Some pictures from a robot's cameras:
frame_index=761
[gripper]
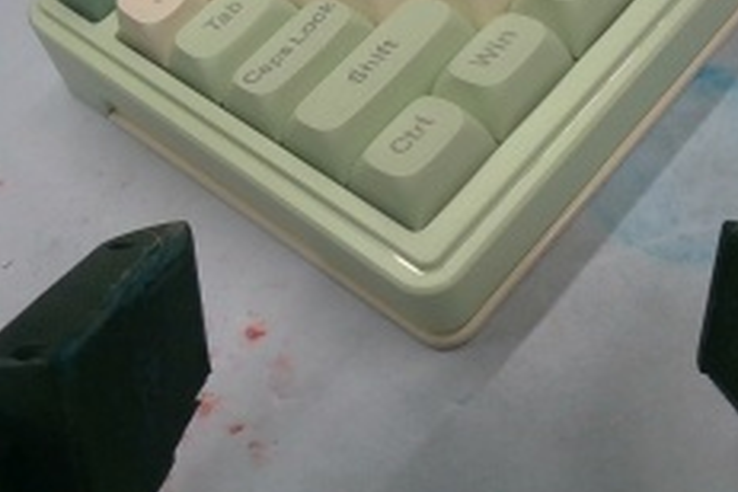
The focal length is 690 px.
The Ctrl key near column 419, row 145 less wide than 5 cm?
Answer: yes
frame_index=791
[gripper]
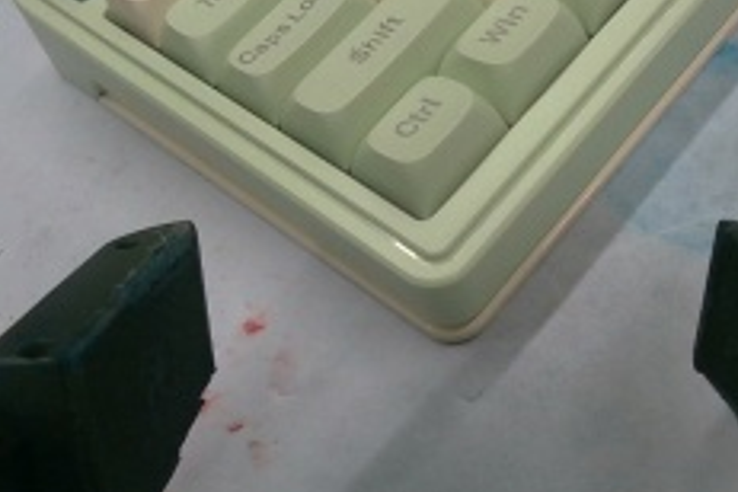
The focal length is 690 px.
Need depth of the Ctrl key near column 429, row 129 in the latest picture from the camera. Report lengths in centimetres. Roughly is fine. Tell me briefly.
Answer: About 11 cm.
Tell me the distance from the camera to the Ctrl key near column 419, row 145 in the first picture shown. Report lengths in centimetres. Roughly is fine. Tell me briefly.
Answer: 12 cm or so.
